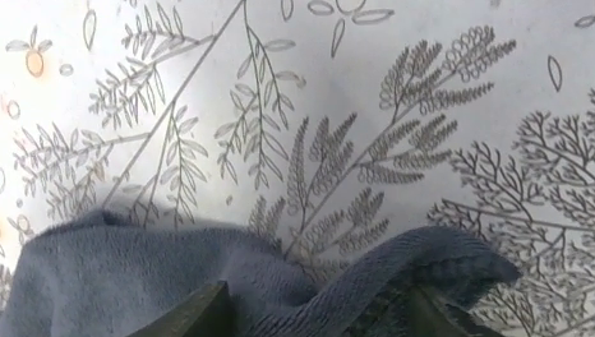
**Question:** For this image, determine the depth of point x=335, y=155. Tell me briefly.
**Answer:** Looks like 15.1 centimetres.

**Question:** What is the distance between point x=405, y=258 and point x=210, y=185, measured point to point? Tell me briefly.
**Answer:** Best guess: 6.9 centimetres.

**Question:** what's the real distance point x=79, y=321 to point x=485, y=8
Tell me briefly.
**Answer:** roughly 15.1 centimetres

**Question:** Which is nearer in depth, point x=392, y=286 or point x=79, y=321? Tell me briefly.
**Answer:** Point x=392, y=286, by the look of it.

